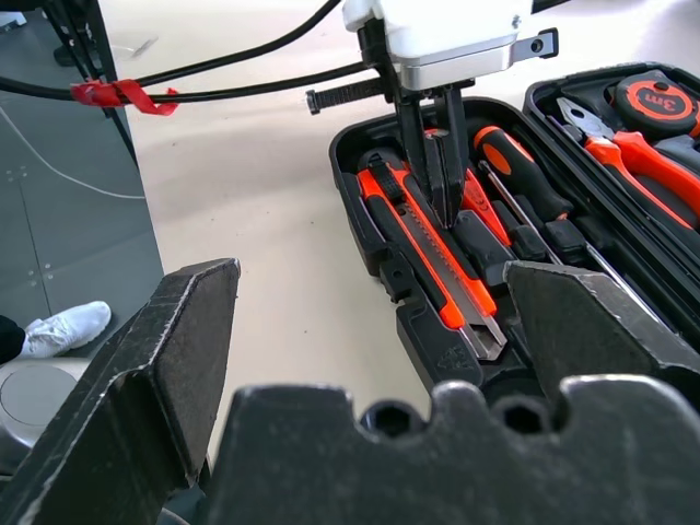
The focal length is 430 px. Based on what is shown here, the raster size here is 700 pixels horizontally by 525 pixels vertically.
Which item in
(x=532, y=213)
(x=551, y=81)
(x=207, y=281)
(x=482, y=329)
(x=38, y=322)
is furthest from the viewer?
(x=38, y=322)

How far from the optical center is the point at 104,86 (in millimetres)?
277

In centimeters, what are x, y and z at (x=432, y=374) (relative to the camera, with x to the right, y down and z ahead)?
(3.8, 5.1, 19.1)

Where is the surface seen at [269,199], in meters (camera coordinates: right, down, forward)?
(-0.048, -0.038, 0.277)

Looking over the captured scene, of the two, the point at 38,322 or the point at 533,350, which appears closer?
the point at 533,350

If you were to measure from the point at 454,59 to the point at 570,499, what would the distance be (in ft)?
0.53

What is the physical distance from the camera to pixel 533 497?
4.1cm

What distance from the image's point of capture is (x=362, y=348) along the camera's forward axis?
0.698 ft

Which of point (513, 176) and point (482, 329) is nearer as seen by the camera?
point (482, 329)

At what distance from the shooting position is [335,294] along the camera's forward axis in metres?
0.23

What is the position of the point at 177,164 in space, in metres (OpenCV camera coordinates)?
(-0.115, -0.065, 0.298)

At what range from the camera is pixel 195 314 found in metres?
0.07

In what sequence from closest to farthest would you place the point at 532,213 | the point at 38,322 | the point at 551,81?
1. the point at 532,213
2. the point at 551,81
3. the point at 38,322

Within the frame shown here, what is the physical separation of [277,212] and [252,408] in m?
0.23

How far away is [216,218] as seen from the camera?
0.876ft

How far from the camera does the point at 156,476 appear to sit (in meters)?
0.06

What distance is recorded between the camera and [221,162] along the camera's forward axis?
0.30 m

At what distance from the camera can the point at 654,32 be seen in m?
0.38

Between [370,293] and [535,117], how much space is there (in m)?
0.17

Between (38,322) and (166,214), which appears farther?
(38,322)

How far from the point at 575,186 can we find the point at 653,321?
0.22 meters

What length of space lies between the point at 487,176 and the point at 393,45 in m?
0.14

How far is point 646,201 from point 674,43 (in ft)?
0.72
